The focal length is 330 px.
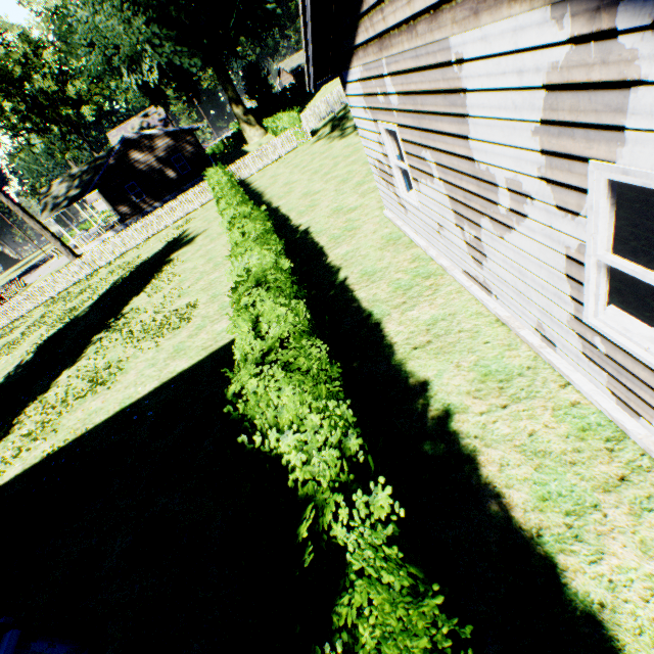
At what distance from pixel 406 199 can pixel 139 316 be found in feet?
36.0

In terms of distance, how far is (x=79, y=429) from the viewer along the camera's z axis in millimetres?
8375

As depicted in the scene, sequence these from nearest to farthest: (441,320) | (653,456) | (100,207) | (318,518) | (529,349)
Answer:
1. (318,518)
2. (653,456)
3. (529,349)
4. (441,320)
5. (100,207)

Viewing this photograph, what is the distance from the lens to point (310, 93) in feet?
173

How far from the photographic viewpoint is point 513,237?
373cm

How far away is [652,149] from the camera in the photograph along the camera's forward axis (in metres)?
1.89

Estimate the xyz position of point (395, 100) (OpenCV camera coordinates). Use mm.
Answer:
(1065, -3493, 5047)

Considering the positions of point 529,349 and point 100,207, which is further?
point 100,207

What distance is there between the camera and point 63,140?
4169 centimetres

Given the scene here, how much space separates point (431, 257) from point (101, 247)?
84.2ft

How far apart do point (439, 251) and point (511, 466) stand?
4.24 meters

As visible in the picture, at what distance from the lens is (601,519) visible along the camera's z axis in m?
2.96

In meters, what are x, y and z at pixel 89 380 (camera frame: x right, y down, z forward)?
(-7.42, 1.68, 10.22)

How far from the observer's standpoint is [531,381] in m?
4.14

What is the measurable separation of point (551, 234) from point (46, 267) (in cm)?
6014

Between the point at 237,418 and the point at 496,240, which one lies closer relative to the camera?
the point at 237,418

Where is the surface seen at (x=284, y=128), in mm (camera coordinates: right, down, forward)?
(-3269, -15319, 25203)

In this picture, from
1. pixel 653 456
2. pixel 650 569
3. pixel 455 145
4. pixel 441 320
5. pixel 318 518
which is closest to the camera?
pixel 318 518

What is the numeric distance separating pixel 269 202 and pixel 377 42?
42.2 ft

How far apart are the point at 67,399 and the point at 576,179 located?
1287 cm

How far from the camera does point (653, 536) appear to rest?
2742mm

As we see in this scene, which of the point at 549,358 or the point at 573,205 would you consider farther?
the point at 549,358

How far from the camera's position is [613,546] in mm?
2805
